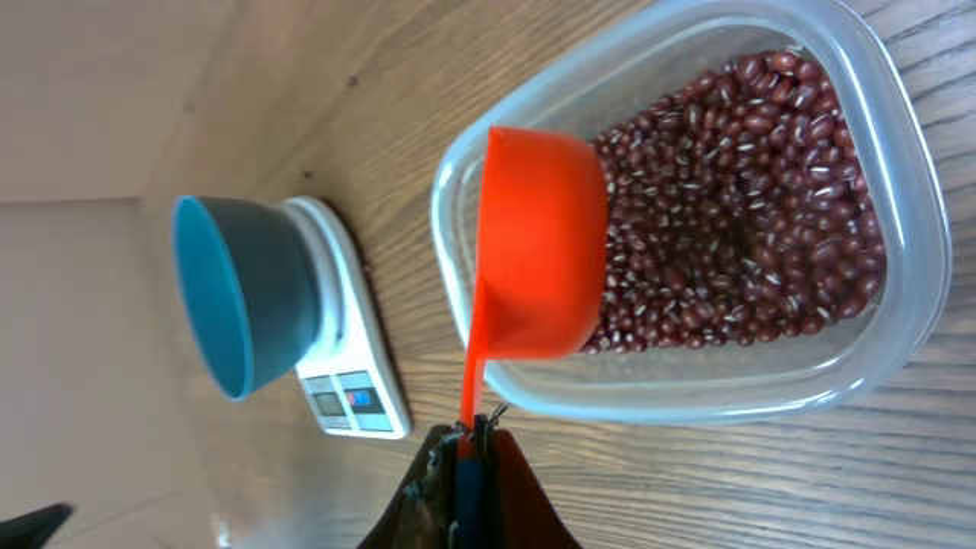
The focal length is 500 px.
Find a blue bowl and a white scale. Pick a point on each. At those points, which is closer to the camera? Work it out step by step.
Blue bowl: pixel (246, 275), depth ≈ 33.4 cm
White scale: pixel (346, 375), depth ≈ 42.3 cm
Depths: 33.4 < 42.3
Closer: blue bowl
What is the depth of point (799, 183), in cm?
14.9
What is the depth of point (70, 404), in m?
0.920
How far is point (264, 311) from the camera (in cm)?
34.2
